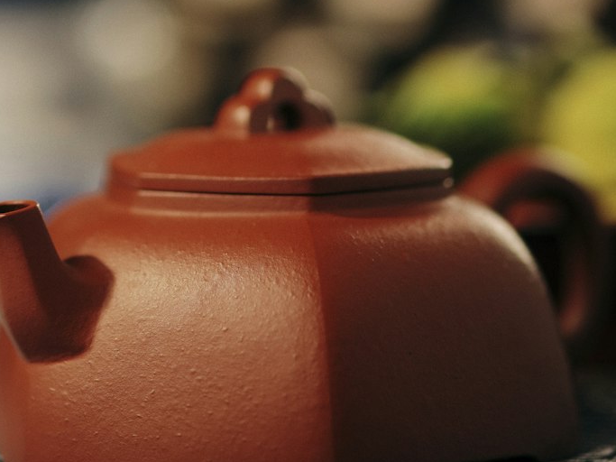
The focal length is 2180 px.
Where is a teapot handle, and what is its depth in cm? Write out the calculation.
Pixel: (576, 230)
Edges: (509, 152), (601, 317)
Apparent size = sqrt((601 - 509)^2 + (317 - 152)^2) = 189 px
Actual size ≈ 4.2 cm
Depth = focal length * actual size / apparent size = 2180 * 4.2 / 189 = 48.4 cm
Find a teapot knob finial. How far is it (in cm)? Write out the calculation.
Pixel: (274, 105)
Edges: (220, 108), (327, 103)
Apparent size = sqrt((327 - 220)^2 + (108 - 103)^2) = 107 px
Actual size ≈ 2.3 cm
Depth = focal length * actual size / apparent size = 2180 * 2.3 / 107 = 46.9 cm
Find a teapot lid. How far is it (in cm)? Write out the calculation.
Pixel: (277, 151)
Edges: (118, 153), (445, 156)
Apparent size = sqrt((445 - 118)^2 + (156 - 153)^2) = 327 px
Actual size ≈ 6.7 cm
Depth = focal length * actual size / apparent size = 2180 * 6.7 / 327 = 44.7 cm
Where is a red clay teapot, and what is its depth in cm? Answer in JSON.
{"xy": [280, 308], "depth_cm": 42.3}
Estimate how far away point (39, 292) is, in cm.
43.0
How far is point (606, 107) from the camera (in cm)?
59.0
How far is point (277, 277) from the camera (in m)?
0.426
